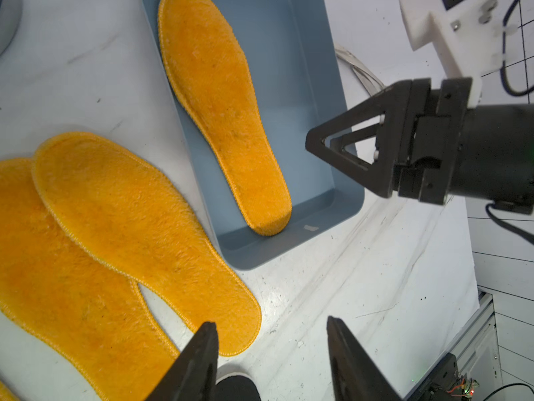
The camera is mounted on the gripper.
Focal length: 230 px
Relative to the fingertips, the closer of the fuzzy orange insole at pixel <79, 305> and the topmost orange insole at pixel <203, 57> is the fuzzy orange insole.
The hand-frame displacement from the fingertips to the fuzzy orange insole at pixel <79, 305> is 143 mm to the left, 57 mm down and 58 mm forward.
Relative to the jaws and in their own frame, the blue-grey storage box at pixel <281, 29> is 20 mm to the right, 136 mm up and 255 mm forward.
